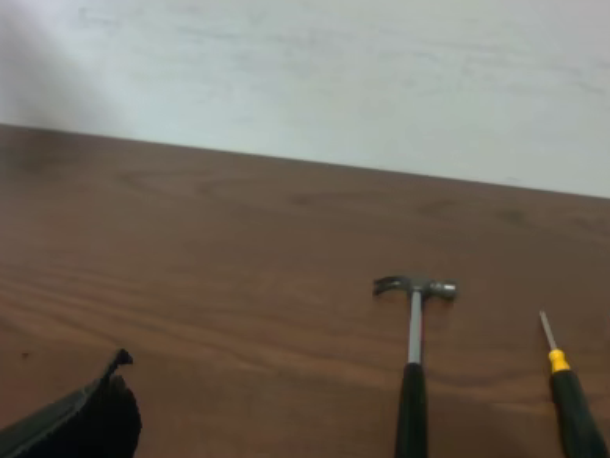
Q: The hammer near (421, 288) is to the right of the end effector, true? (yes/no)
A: Yes.
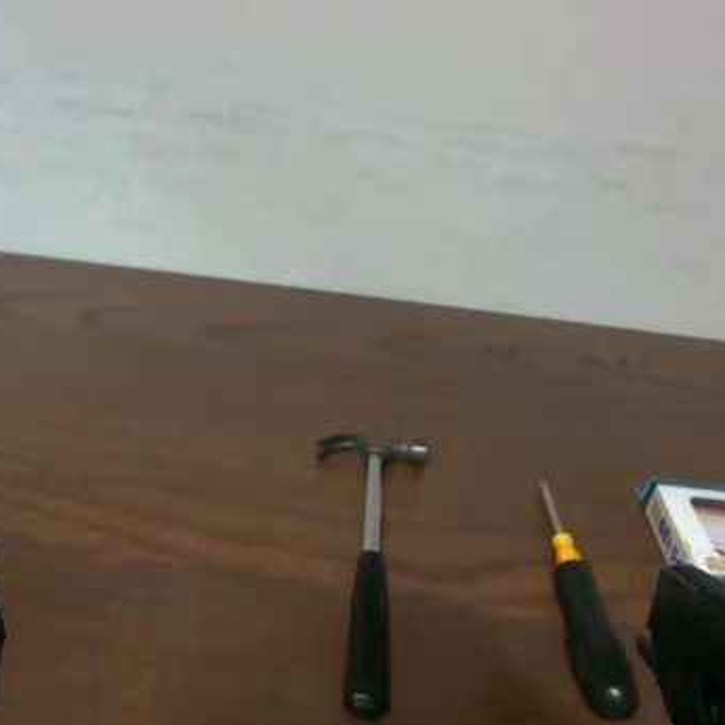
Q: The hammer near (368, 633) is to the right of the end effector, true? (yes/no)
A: Yes.
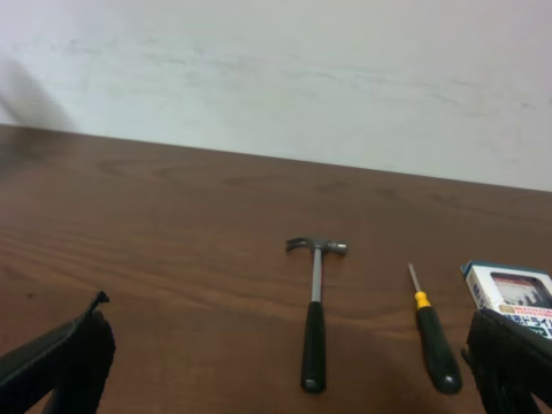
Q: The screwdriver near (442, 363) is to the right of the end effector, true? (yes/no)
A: Yes.
